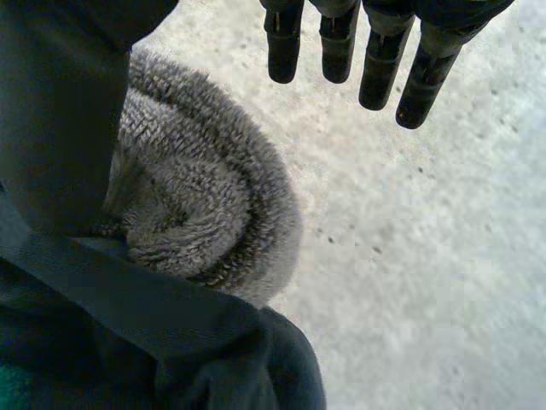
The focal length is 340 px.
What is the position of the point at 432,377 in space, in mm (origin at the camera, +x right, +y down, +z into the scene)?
(255, 275, 524)

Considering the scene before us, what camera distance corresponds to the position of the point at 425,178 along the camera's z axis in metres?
0.529

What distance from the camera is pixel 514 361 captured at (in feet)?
1.699

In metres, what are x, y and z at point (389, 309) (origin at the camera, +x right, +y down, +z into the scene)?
(0.188, 0.169, 0.529)

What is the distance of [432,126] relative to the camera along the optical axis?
0.529 m

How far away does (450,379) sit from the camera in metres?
0.522

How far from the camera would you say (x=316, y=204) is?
21.13 inches

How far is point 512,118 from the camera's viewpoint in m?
0.523

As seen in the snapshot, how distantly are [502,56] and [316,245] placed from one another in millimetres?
419

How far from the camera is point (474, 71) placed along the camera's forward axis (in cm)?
52.7

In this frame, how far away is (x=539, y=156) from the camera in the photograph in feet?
1.707

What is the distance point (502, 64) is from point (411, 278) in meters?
0.366

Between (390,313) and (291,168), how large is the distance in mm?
277

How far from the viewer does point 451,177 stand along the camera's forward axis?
527 millimetres

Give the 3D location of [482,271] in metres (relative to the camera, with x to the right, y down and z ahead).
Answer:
(0.333, 0.108, 0.522)

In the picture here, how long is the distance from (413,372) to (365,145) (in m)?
0.366

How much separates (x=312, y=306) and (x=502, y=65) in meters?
0.484

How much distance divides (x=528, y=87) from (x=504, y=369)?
442 mm
